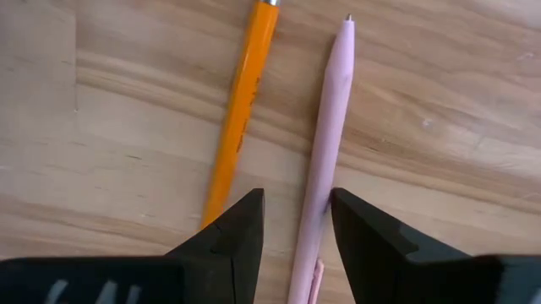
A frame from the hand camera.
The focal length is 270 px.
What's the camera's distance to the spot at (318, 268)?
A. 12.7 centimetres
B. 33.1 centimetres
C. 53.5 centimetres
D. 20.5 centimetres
A. 12.7 centimetres
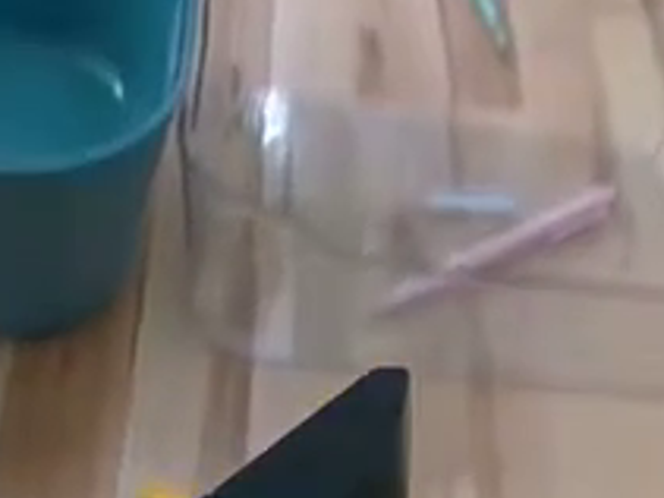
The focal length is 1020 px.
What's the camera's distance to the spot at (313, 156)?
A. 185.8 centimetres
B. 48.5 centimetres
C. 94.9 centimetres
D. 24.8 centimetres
B. 48.5 centimetres
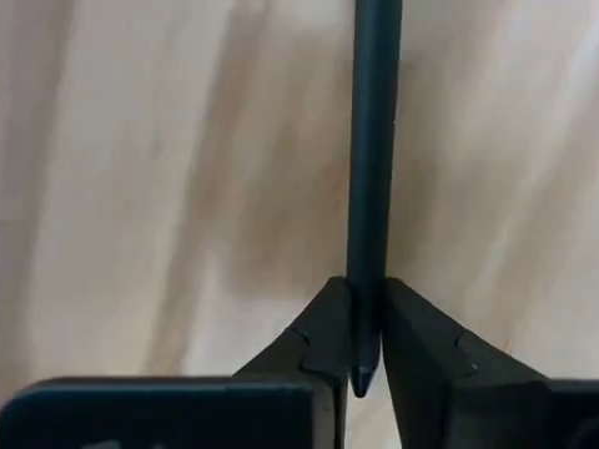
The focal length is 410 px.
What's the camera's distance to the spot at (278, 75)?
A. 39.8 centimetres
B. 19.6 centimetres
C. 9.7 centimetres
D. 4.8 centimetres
C. 9.7 centimetres
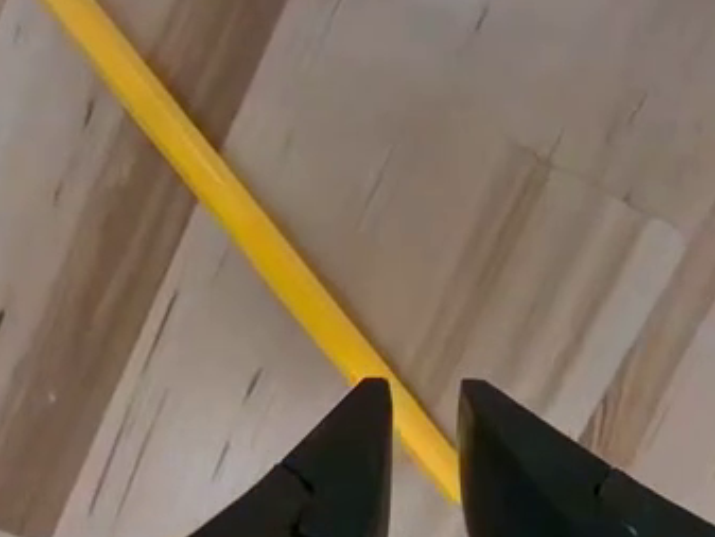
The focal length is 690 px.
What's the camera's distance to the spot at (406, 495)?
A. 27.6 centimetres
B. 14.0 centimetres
B. 14.0 centimetres
